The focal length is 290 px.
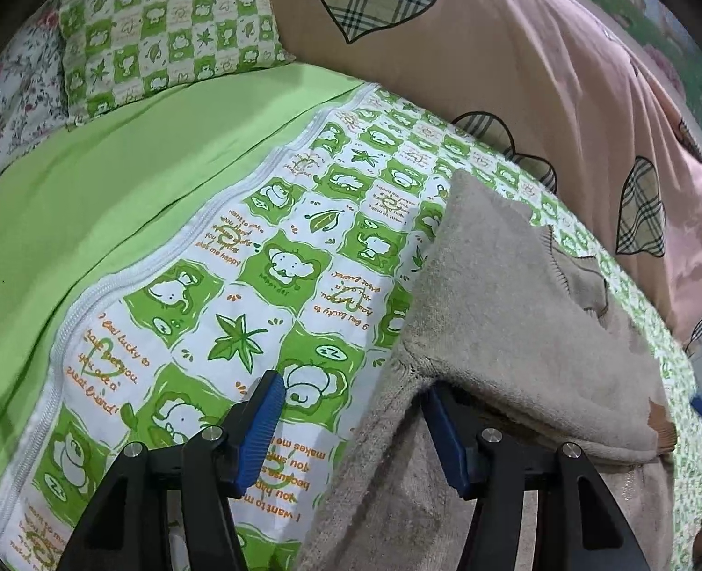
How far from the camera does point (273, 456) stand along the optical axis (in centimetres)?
9.5

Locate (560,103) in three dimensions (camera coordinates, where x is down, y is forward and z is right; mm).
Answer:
(-268, 271, 298)

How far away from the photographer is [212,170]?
0.189 m

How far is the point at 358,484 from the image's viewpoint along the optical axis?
0.085 m

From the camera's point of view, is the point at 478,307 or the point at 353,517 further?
the point at 478,307

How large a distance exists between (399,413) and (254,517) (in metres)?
0.069

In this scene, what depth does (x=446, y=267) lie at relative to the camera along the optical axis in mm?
135

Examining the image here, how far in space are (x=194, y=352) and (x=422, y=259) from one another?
0.147m

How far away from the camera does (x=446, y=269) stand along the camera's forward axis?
13.5 centimetres

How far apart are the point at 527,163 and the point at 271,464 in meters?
0.484

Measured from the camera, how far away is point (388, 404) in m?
0.101

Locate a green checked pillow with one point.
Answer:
(171,40)

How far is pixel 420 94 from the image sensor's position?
366 millimetres

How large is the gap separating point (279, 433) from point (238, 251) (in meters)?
0.098

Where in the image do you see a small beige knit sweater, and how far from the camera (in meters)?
(513, 317), 0.134 meters

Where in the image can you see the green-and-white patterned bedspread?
[265,270]

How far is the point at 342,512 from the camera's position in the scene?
0.079m

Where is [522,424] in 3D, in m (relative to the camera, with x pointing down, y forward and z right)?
(0.069, 0.115, 0.087)

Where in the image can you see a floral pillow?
(12, 92)

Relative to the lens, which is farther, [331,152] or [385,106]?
[385,106]

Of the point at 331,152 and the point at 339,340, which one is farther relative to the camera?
the point at 331,152

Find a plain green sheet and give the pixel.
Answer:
[101, 176]
